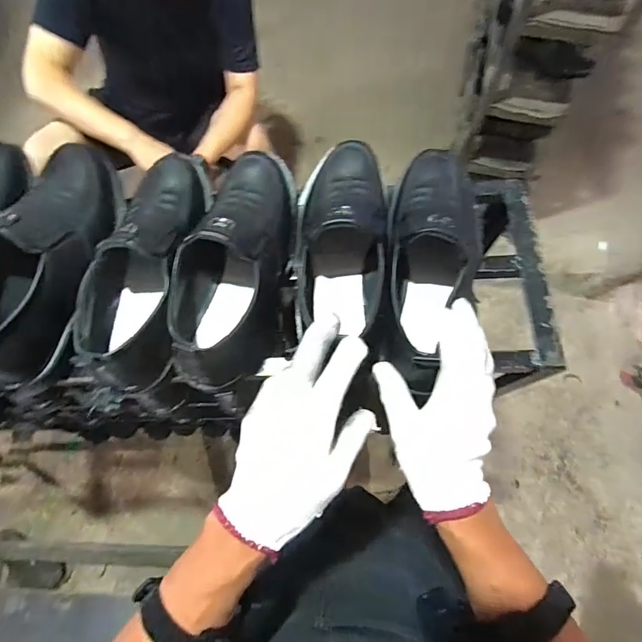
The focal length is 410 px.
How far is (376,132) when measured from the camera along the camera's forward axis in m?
2.007

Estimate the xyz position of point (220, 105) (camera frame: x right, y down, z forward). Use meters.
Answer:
(-0.278, -0.598, 1.149)

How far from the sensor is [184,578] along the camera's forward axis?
0.324 m

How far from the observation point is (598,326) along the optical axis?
1399 mm

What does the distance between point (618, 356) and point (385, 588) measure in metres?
1.393

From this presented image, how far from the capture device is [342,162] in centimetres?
44.8

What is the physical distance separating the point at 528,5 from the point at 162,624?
1.197m

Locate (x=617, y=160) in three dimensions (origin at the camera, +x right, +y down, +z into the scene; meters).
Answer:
(1.106, -0.599, 1.544)

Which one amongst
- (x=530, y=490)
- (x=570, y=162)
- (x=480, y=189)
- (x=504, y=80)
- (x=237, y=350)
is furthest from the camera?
(x=570, y=162)

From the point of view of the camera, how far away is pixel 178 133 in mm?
1177

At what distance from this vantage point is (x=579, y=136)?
5.222 ft

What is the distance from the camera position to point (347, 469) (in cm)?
34.7

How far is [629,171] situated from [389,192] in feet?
5.037

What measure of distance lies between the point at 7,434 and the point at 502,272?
1654 millimetres

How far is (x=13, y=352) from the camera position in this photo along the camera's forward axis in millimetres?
403

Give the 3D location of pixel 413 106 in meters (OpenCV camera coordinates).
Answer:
(0.446, -1.038, 2.004)

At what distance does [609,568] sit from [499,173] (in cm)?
124.9

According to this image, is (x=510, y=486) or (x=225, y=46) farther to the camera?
(x=510, y=486)

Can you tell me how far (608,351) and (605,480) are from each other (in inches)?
16.68

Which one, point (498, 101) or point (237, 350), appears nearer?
point (237, 350)

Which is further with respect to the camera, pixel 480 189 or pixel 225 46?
pixel 225 46

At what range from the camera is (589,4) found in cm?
84.8

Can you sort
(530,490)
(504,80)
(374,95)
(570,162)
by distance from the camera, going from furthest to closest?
(374,95) > (570,162) > (530,490) > (504,80)
